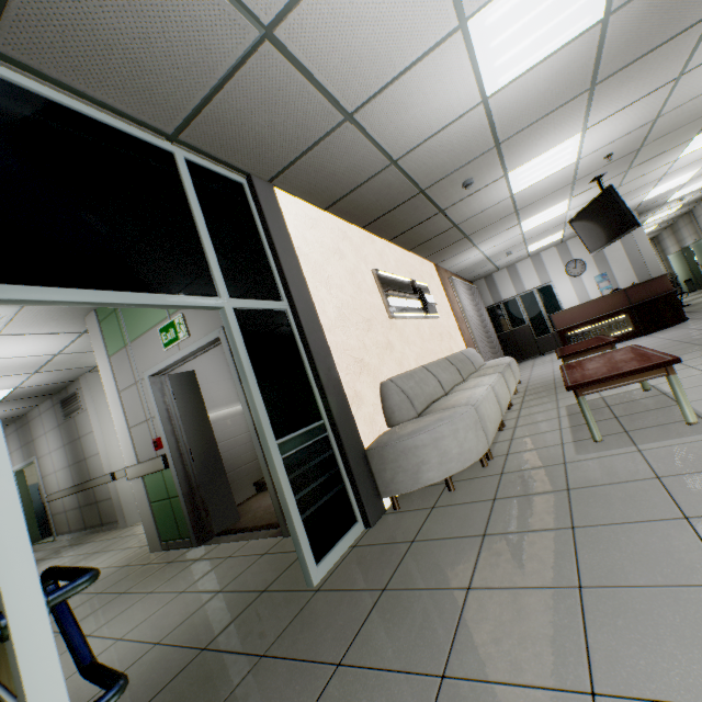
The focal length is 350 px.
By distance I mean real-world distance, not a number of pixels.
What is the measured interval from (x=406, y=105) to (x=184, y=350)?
10.7ft

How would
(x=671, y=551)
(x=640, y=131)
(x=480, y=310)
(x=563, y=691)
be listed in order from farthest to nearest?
(x=480, y=310) > (x=640, y=131) > (x=671, y=551) > (x=563, y=691)

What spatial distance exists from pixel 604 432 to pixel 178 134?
14.1 ft

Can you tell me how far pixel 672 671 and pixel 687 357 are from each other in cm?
530

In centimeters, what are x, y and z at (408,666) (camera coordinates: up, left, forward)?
(-129, -24, 144)

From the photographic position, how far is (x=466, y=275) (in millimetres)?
11391

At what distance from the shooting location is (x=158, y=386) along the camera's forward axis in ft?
14.2

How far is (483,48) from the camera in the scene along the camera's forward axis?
9.02 feet

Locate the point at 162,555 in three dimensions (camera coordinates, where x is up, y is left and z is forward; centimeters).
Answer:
(-247, 227, 424)

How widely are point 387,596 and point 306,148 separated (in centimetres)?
345

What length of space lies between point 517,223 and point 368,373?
5.94m

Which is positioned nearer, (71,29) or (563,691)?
(563,691)

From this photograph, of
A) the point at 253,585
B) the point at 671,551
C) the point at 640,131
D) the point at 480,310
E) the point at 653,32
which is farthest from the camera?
the point at 480,310

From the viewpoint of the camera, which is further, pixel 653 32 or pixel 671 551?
pixel 653 32

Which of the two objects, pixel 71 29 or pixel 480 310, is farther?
pixel 480 310

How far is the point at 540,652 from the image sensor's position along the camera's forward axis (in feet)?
4.25

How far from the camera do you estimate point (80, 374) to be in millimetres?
7371

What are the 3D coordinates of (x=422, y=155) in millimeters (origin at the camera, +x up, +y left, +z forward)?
(2165, -794, 3881)

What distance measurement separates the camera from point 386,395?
12.3 feet

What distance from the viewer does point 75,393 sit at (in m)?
7.72

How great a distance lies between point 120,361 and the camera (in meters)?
4.59

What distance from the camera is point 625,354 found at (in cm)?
356

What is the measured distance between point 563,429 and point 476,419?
41.4 inches
